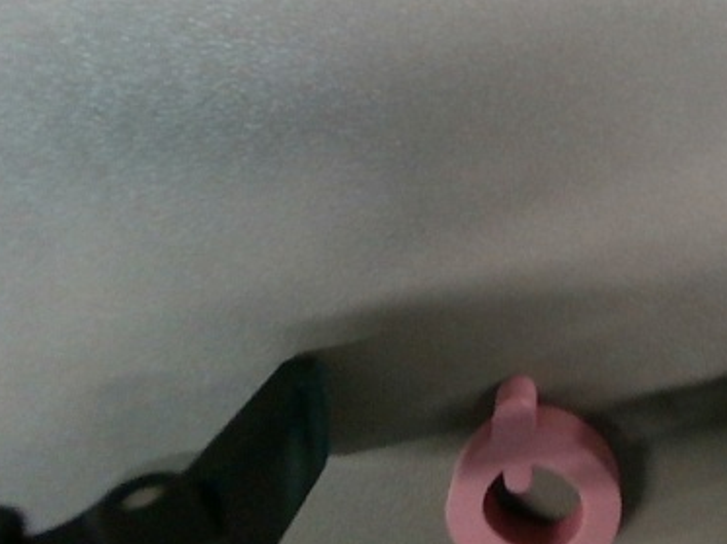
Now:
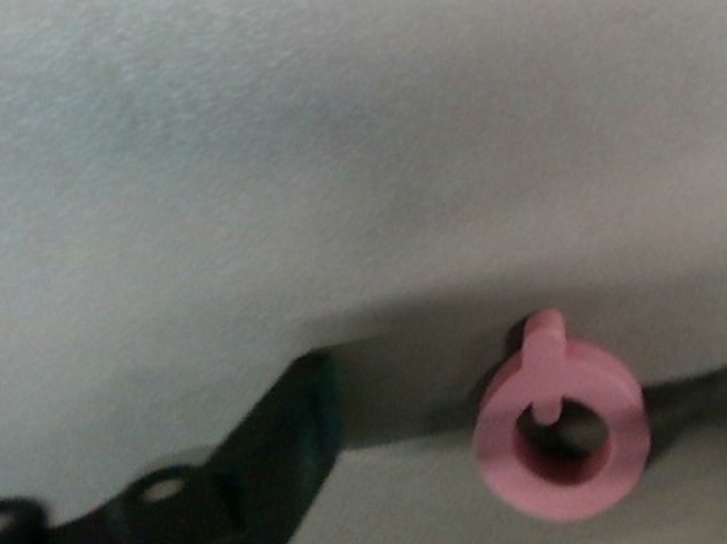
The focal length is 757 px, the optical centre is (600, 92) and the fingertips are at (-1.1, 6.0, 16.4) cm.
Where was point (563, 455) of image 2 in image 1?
[536, 520]
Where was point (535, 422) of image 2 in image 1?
[506, 489]
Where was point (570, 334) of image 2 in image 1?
[541, 401]
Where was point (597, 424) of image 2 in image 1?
[568, 490]
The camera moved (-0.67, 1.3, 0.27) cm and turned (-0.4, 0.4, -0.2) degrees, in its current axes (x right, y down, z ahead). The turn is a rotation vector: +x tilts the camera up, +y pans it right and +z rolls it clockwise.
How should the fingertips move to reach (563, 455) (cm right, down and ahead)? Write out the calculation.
Same point in image 1: (536, 520)
Lens distortion: small
Corrected for the turn = (536, 520) rotated by (0.4, -0.4, 0.2) degrees = (529, 513)
Parallax in y = 513 - 455 = 58 px
Pixels from centre = 513 - 92 = 421 px
Depth = (focal length × move down - pixels from centre × move ahead) / parallax = (757 × 1.3 - 421 × 0.27) / 58 = (984.1 - 113.67) / 58 = 870.43 / 58 = 15.0 cm
Right of the camera = (x - centre x) × depth / focal length = (563 - 600) × 15.0 / 757 = -0.7 cm
Down from the camera = (y - centre y) × depth / focal length = (455 - 92) × 15.0 / 757 = 7.2 cm
Offset = (right, down, depth) - fingertips = (-0.7, 7.2, 15.0) - (-1.1, 6.0, 16.4) = (0.4, 1.2, -1.4) cm
If I closed now, would that point be between the fingertips? maybe
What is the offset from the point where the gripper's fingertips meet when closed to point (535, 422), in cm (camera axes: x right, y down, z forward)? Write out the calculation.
Same point in image 1: (506, 489)
Lens distortion: small
Corrected for the turn = (506, 489) rotated by (0.4, -0.4, 0.2) degrees = (500, 482)
Parallax in y = 482 - 422 = 60 px
Pixels from centre = 482 - 92 = 390 px
Depth = (focal length × move down - pixels from centre × move ahead) / parallax = (757 × 1.3 - 390 × 0.27) / 60 = (984.1 - 105.3) / 60 = 878.8 / 60 = 14.6 cm
Right of the camera = (x - centre x) × depth / focal length = (535 - 600) × 14.6 / 757 = -1.3 cm
Down from the camera = (y - centre y) × depth / focal length = (422 - 92) × 14.6 / 757 = 6.4 cm
Offset = (right, down, depth) - fingertips = (-1.3, 6.4, 14.6) - (-1.1, 6.0, 16.4) = (-0.2, 0.4, -1.8) cm
If I closed now, would that point be between the fingertips? yes
